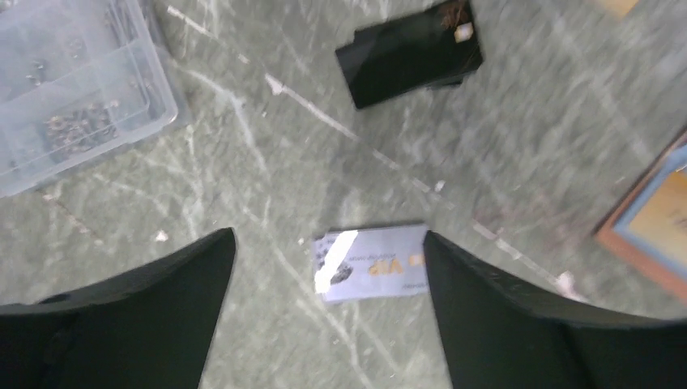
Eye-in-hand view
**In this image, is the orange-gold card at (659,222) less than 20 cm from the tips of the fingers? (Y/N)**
N

